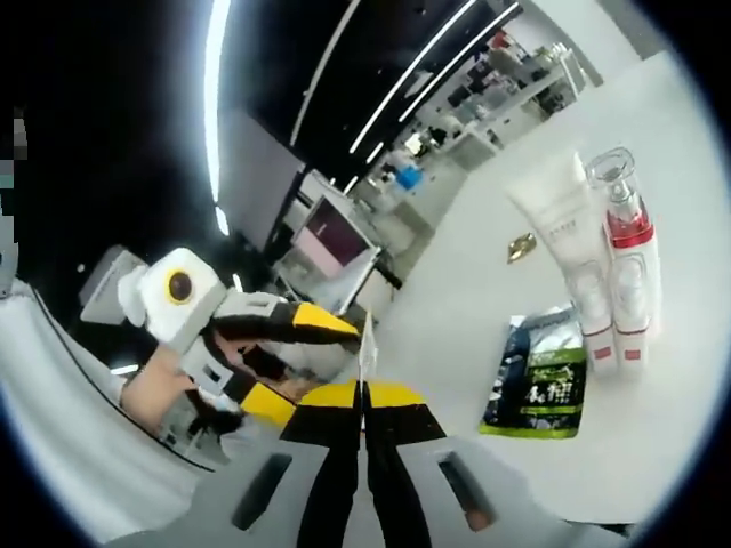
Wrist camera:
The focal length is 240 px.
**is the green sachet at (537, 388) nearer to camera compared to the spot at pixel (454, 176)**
yes

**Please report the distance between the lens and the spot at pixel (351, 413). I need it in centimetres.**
I'd say 7.6 cm.

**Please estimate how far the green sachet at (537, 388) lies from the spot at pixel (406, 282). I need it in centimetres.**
Roughly 59.9 cm.

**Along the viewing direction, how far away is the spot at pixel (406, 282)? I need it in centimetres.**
It's roughly 76.9 cm from the lens.

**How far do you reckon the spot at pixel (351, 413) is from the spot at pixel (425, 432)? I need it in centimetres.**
2.7 cm or so.

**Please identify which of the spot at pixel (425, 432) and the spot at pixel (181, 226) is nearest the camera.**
The spot at pixel (425, 432), it seems.

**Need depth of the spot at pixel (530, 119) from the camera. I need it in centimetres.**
Its depth is about 147.4 cm.

